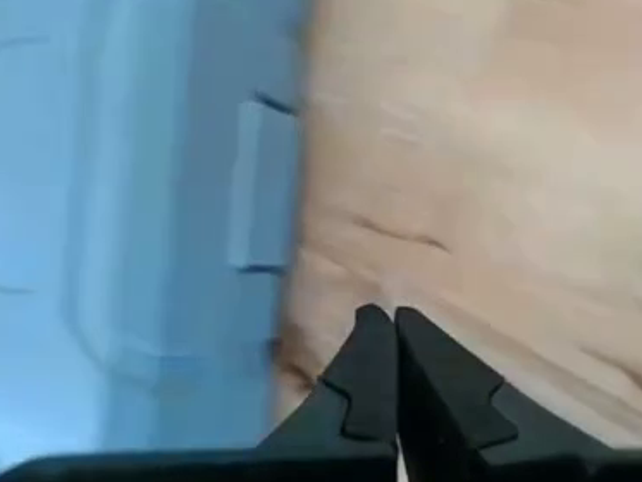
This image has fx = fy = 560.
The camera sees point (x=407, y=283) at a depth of 0.138 meters.
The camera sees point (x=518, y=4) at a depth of 0.124 meters.
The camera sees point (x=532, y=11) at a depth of 0.123 meters.
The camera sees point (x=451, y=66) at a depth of 0.133 meters.
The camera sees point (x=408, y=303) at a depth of 0.137 meters.
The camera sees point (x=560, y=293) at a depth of 0.116 meters.
